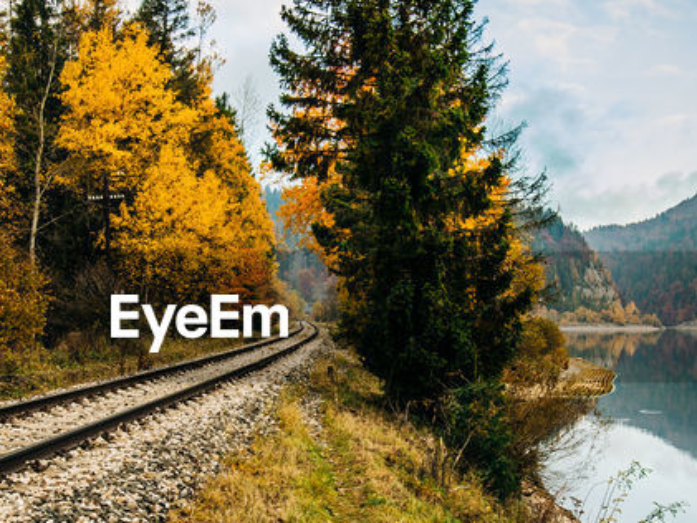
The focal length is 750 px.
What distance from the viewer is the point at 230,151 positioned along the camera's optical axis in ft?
113

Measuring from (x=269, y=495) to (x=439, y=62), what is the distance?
31.6 feet

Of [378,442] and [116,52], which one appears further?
[116,52]

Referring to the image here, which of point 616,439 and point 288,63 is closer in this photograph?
point 288,63

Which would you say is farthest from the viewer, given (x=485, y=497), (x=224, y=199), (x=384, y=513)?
(x=224, y=199)

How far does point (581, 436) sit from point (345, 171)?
15606mm

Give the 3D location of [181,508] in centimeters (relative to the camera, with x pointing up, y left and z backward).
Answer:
(-278, 183, -823)

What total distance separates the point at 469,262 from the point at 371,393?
559 cm

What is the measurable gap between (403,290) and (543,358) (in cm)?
1596

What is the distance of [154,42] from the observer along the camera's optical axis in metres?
31.3

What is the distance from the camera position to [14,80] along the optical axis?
2749 cm

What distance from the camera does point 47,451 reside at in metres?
9.32

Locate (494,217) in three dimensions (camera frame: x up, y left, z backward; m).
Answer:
(0.88, -3.16, -15.79)

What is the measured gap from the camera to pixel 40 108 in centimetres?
2295

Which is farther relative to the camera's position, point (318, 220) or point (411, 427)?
point (318, 220)

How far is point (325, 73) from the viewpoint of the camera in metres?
22.6

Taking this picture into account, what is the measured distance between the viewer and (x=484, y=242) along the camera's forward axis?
15.4 metres

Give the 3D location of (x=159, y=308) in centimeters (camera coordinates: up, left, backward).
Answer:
(-182, 676, -2749)

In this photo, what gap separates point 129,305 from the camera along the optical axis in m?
24.1

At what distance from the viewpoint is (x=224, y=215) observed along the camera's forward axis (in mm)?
27076

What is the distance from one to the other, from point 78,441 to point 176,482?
186cm

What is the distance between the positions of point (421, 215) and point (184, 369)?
30.4 ft

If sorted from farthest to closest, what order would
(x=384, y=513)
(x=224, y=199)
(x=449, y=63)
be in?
1. (x=224, y=199)
2. (x=449, y=63)
3. (x=384, y=513)
